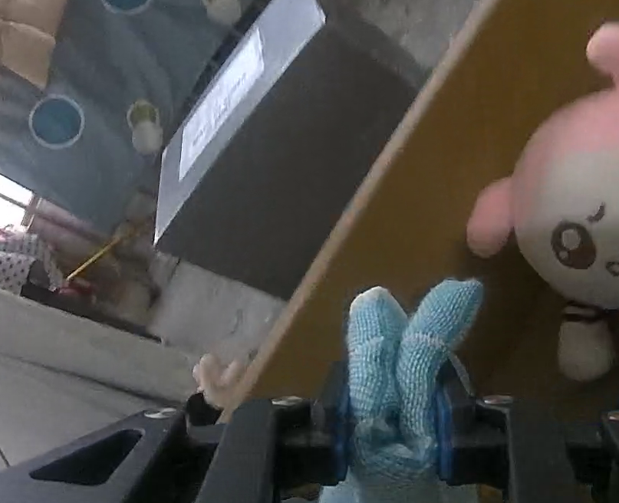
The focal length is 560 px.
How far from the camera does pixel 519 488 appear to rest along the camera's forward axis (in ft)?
0.217

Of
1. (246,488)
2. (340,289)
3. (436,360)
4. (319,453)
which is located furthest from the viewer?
(340,289)

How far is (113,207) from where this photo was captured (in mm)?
2370

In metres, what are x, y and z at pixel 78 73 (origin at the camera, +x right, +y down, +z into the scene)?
(-0.914, -0.677, 2.045)

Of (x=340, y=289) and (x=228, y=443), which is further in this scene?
(x=340, y=289)

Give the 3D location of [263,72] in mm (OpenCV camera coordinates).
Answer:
(-99, -361, 1133)

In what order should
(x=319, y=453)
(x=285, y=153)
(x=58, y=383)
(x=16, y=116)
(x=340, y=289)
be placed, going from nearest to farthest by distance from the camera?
1. (x=319, y=453)
2. (x=340, y=289)
3. (x=285, y=153)
4. (x=58, y=383)
5. (x=16, y=116)

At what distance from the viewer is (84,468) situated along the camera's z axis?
0.252 ft

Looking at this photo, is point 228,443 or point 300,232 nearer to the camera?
point 228,443

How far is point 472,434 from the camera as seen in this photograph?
9.3cm

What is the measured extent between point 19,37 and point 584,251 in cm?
176.8

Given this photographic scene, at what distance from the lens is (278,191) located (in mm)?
1213

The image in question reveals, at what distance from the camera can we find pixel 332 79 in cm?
103.2

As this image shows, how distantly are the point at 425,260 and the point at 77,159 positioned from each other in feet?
7.366

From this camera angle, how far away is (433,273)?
0.834 ft

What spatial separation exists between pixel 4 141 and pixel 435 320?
237.3 centimetres

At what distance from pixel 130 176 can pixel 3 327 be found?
3.774ft

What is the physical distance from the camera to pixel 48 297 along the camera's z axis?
194.3cm

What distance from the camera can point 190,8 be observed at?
2071 millimetres

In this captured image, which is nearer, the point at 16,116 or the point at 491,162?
the point at 491,162

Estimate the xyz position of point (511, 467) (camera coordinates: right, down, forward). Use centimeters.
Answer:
(2.7, 3.0, 7.3)

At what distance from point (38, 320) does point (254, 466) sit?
1484mm

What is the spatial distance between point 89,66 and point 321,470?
7.423 ft
